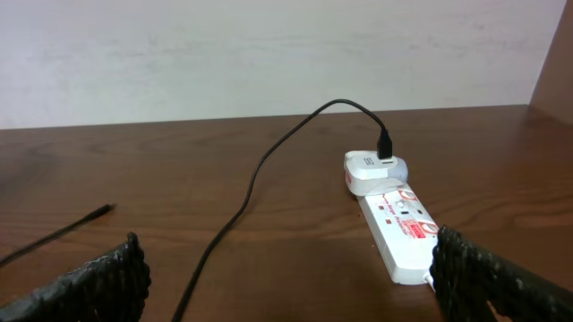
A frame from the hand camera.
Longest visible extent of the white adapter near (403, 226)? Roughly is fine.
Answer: I'd say 157 millimetres.
